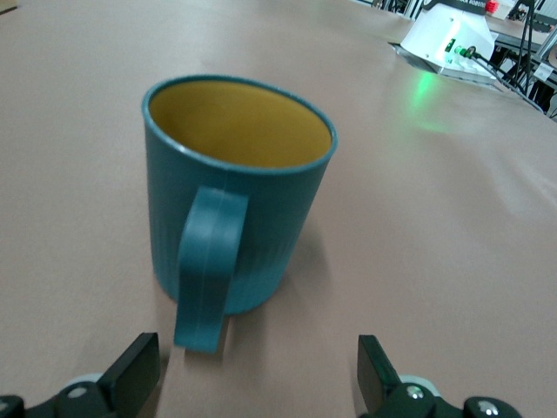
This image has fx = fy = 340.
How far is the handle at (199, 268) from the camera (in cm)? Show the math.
Physical span ≈ 1.7 cm
Edge pixels: (179, 264), (232, 275)
Span in the image = √((232 - 179)² + (275 - 264)²) = 54 px
Distance from the camera = focal length × physical span / span in the image = 340 × 1.7 / 54 = 10.7 cm
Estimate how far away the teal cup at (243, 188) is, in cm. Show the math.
Physical span ≈ 11.7 cm
Edge pixels: (236, 78), (251, 308)
Span in the image = √((251 - 236)² + (308 - 78)²) = 230 px
Distance from the camera = focal length × physical span / span in the image = 340 × 11.7 / 230 = 17.3 cm
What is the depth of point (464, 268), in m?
0.247
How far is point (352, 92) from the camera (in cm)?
48.7
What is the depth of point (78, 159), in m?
0.238
